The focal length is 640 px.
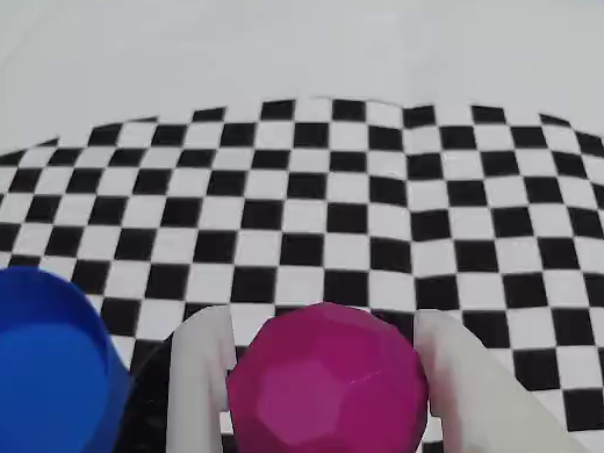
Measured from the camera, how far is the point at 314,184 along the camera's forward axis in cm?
31.9

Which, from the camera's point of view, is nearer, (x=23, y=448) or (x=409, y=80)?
(x=23, y=448)

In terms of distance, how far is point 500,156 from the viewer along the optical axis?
0.326 meters

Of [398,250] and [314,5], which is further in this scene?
[314,5]

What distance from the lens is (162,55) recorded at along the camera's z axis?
0.405m

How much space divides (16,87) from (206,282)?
0.759 ft

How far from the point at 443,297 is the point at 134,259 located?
0.143m

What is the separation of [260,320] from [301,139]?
11.5 cm

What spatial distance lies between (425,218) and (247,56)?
170 mm

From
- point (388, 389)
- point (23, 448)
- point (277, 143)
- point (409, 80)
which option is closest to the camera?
point (388, 389)

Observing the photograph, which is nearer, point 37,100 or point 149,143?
point 149,143

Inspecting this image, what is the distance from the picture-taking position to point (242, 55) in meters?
0.399

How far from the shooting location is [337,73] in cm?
38.2

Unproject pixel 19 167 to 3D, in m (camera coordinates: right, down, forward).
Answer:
(-0.168, -0.034, 0.337)

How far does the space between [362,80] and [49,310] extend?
0.227 metres

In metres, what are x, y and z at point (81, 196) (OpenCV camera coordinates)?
(-0.118, -0.015, 0.320)

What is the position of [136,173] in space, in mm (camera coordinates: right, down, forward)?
(-89, -28, 329)

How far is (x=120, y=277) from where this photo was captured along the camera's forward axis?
285 mm

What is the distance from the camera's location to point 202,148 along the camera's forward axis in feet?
1.123

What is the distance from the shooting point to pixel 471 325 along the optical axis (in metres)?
0.260

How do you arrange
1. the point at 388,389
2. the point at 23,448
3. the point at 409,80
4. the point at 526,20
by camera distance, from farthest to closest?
the point at 526,20, the point at 409,80, the point at 23,448, the point at 388,389

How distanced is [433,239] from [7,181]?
23.9 cm

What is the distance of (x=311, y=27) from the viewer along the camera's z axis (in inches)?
16.47
